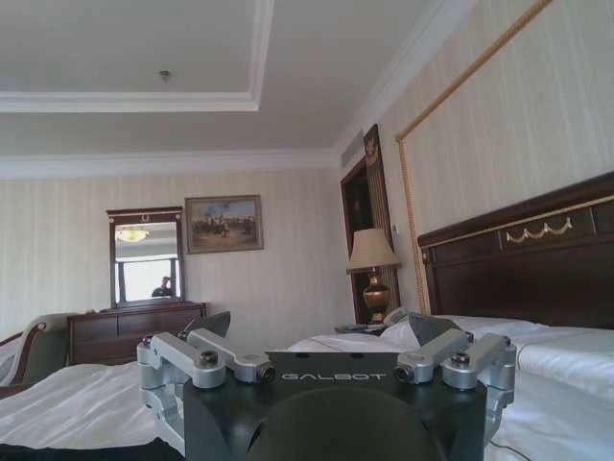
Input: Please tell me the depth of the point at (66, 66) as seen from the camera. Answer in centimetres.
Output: approx. 257.5 cm
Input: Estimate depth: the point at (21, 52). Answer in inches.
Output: approx. 94.5 in
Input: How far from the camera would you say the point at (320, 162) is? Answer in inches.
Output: approx. 169.3 in
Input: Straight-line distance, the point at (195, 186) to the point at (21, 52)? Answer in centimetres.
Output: approx. 185.5 cm
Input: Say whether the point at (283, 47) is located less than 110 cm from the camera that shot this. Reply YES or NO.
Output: NO
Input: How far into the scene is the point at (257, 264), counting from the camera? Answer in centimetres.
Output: approx. 398.4 cm
